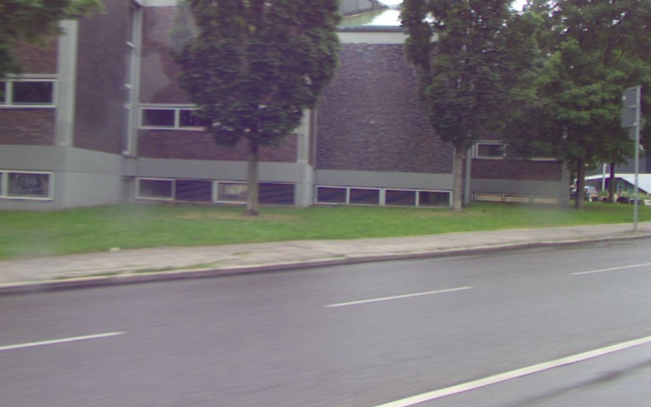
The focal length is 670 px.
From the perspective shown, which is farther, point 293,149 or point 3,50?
point 293,149

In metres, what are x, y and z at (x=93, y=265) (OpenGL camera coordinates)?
(-3.82, -1.00, -10.69)

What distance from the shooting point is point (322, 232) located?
1671cm

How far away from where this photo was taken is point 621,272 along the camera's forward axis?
12.3 metres

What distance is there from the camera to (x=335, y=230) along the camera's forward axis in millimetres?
17052

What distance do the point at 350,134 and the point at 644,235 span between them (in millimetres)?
16104

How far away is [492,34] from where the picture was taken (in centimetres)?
2656

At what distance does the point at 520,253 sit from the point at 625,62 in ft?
63.3

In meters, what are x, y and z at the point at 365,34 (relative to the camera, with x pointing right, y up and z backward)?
(1.93, 8.15, -34.02)

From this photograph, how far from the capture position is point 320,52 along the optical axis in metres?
20.1

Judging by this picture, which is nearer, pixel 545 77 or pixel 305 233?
pixel 305 233

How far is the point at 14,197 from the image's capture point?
20300mm

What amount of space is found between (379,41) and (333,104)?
12.3ft

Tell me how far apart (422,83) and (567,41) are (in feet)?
25.7

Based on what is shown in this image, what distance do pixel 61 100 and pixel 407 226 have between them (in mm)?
11184

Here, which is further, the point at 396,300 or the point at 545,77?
the point at 545,77

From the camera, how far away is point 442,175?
34138 mm

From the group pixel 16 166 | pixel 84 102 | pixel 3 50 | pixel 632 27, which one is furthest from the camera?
pixel 632 27

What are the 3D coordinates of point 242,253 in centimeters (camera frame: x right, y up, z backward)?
(-162, -93, -1303)

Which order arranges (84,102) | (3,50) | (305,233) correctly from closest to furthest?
(3,50)
(305,233)
(84,102)

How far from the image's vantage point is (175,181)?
89.6 feet

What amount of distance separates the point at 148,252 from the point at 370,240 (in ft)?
18.1

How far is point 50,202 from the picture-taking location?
2026cm
